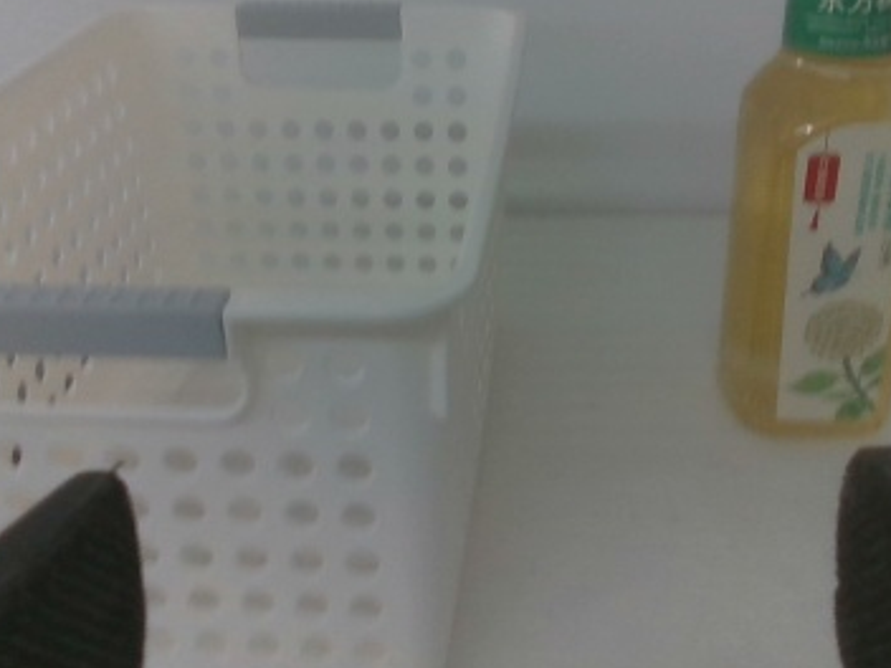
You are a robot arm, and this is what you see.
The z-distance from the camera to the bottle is 37.0 centimeters.
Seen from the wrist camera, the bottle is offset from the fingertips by 12.1 centimeters right.
